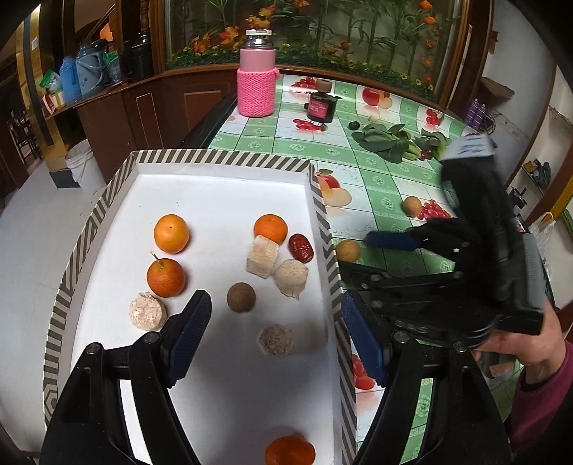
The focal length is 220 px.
Say the depth of the pink knitted sleeve at pixel 256,82. (Unit: inches)

13.3

What's the camera depth reading for the spot at 321,280 (inches)?

7.4

Can you tell if the red date at pixel 301,248 is closer to the camera than the brown round fruit at pixel 241,297?

no

Tell me: the spot at 157,310 or the dark jar at pixel 321,106, which is nearer the camera?

spot at 157,310

Could you check which is nearer to the camera, the spot at 317,212 or the spot at 256,62?

spot at 317,212

how far between the spot at 321,280 and the brown round fruit at pixel 241,297
(Unit: inches)

2.9

What depth would a depth sensor at the camera report for the spot at 360,164 (inches)?

12.8

Please compute the straight-line distance between the dark jar at pixel 321,106 and the pink knitted sleeve at pixel 256,82. (Unit: inches)

5.4

